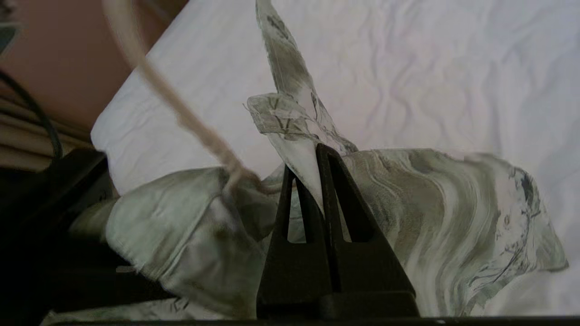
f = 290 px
Operator: The spot at pixel (536,59) is it farther from camera than the spot at pixel (434,49)?
Robot: nope
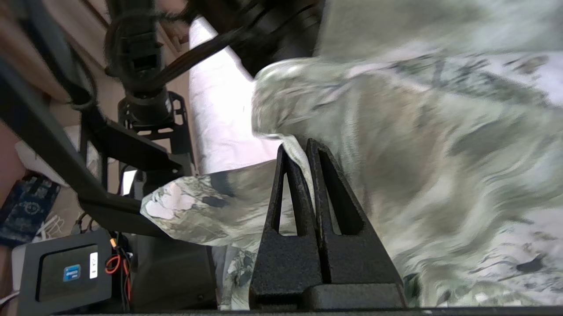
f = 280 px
Operator: The spot at pixel (89,279) is it farther from camera than the spot at pixel (217,162)?
Robot: nope
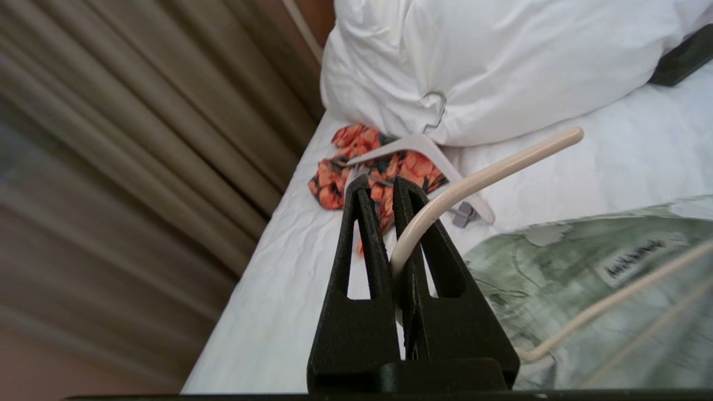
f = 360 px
Operator: The spot at pixel (72,41) is it farther from camera than the spot at pixel (369,97)?
Robot: yep
